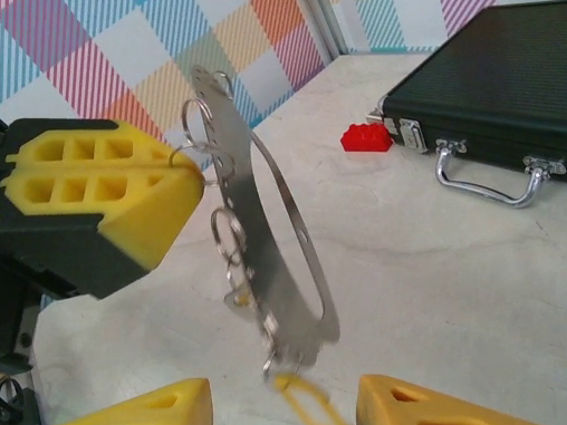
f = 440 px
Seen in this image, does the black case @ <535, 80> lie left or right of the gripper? right
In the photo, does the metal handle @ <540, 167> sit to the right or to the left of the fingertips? right
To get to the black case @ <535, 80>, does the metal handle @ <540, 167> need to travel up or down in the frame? up
